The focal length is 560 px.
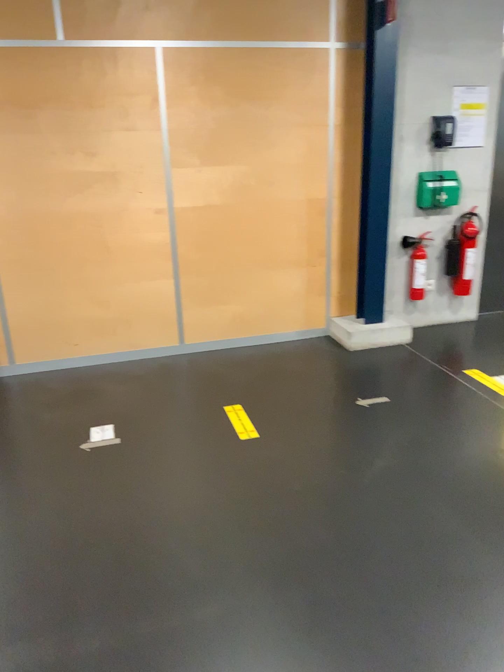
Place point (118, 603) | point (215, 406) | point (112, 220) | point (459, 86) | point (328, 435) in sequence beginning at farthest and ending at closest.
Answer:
point (459, 86) > point (112, 220) > point (215, 406) > point (328, 435) > point (118, 603)

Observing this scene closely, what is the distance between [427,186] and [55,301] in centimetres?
277

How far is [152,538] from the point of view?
2.19 meters

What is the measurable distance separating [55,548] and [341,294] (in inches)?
111

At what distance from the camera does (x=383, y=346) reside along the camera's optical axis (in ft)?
13.5

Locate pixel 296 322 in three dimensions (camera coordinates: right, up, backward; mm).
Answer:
(352, 44, -4289)

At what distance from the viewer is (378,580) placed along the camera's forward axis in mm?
1947

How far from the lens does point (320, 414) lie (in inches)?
124

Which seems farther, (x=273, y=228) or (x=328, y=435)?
(x=273, y=228)

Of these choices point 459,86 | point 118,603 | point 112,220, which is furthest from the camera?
point 459,86

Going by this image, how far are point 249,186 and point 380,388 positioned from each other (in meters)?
1.64

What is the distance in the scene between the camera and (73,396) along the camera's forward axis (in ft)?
11.4

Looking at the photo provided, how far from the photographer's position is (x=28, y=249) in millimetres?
3627

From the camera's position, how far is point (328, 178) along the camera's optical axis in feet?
13.1

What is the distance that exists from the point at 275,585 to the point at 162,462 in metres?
0.96

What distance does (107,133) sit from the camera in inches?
139

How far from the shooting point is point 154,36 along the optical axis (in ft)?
11.3

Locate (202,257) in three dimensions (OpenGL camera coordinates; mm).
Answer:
(-345, 505, -3941)

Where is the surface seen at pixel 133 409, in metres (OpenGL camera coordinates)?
(-0.69, -0.47, -3.27)

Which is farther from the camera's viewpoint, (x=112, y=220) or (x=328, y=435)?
(x=112, y=220)

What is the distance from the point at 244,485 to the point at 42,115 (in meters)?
2.53

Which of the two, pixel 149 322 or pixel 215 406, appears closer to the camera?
pixel 215 406

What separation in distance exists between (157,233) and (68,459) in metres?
1.69
